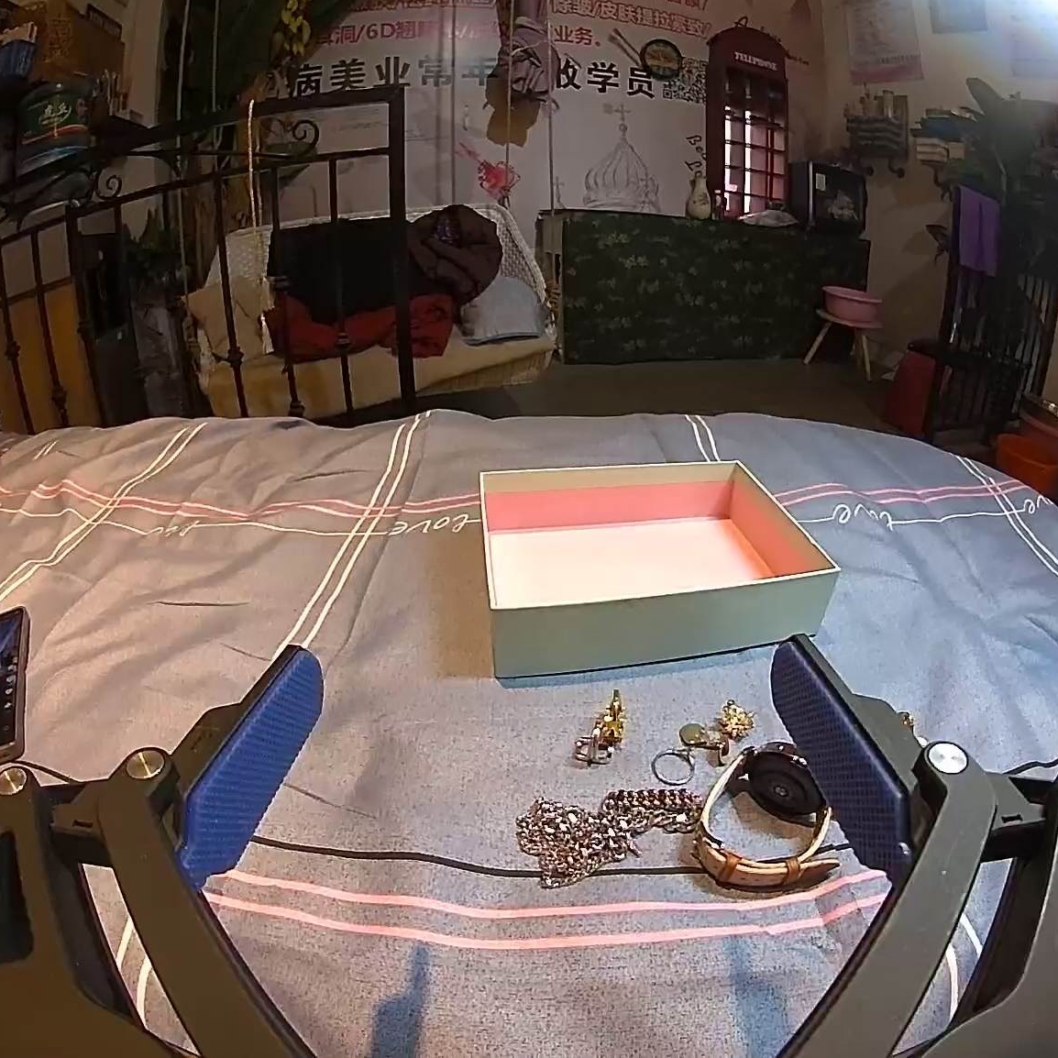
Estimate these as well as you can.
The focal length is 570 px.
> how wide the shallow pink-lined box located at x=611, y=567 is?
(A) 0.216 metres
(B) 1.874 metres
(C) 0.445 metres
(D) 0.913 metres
(A)
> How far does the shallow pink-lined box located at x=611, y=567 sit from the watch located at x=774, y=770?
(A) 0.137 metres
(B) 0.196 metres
(B)
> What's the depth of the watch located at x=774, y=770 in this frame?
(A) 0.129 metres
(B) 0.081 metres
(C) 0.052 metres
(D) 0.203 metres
(D)
